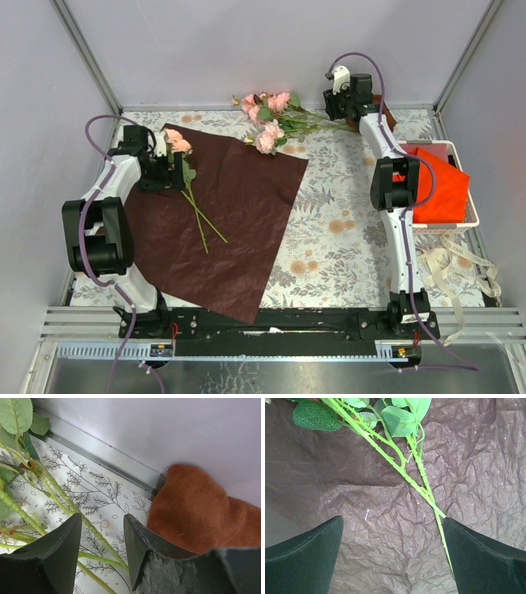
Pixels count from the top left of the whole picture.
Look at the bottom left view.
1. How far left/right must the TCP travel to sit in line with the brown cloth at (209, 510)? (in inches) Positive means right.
+4.2
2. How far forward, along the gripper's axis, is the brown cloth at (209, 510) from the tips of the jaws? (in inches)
0.9
